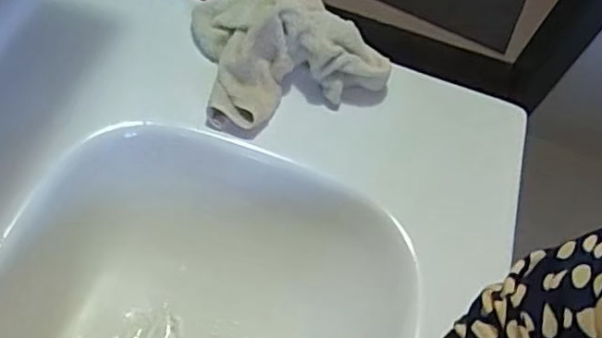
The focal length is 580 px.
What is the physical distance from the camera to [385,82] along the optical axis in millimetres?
532

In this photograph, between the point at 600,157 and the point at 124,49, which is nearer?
the point at 124,49

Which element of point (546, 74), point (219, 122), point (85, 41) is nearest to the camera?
point (219, 122)

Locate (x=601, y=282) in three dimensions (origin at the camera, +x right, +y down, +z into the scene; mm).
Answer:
(140, 54, 289)

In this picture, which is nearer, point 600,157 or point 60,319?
point 60,319

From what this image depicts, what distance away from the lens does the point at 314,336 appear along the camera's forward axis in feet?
1.633

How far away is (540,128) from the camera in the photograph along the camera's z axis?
1.583 m

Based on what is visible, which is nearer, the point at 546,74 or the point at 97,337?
the point at 97,337

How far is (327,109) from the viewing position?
1.719 feet

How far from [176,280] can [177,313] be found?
0.098 ft

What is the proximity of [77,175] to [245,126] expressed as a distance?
147mm

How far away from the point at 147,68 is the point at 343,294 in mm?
273

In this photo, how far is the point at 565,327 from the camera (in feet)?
0.981

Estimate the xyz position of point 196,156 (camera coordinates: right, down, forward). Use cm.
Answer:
(-8.9, -1.0, 48.4)

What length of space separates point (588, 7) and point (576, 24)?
5.5 centimetres

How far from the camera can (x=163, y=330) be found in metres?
0.500

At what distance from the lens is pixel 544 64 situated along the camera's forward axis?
4.870ft

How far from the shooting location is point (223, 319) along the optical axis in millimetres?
505

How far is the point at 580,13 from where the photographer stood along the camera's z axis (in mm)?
1427

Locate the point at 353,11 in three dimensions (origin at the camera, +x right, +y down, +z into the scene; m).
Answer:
(0.143, -0.452, 1.736)

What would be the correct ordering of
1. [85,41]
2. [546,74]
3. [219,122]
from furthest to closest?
[546,74] → [85,41] → [219,122]

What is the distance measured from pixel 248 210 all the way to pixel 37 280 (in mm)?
191

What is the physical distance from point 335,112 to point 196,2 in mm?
166
